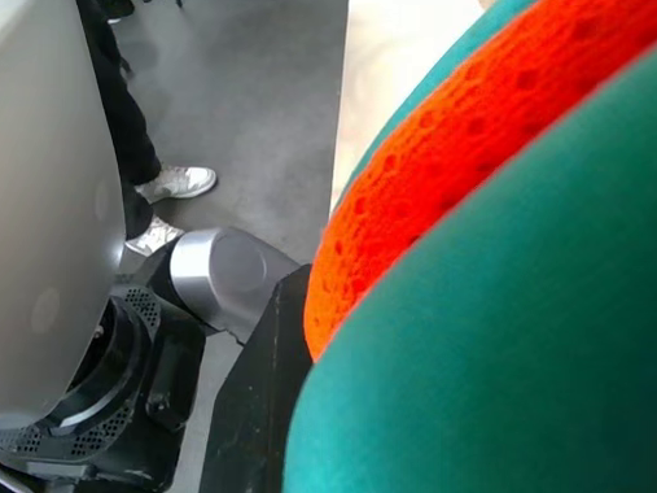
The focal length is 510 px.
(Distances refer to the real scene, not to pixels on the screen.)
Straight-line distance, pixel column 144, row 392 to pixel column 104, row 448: 2.8 cm.
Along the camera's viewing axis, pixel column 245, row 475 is 6.4 cm out.
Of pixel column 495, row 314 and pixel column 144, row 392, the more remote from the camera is pixel column 144, row 392.
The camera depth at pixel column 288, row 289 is 8.4 cm.
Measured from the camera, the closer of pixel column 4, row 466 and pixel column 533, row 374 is pixel column 533, row 374.
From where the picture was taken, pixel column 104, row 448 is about 21.1 cm away.
